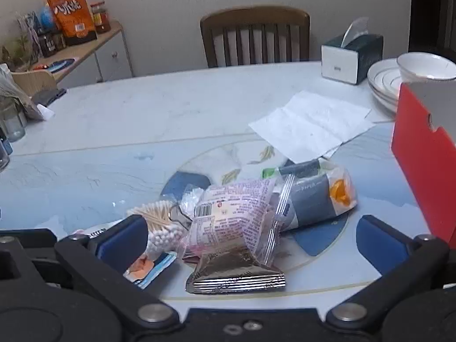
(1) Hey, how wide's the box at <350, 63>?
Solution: 9.0cm.
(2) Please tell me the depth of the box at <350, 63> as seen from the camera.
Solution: 63.3cm.
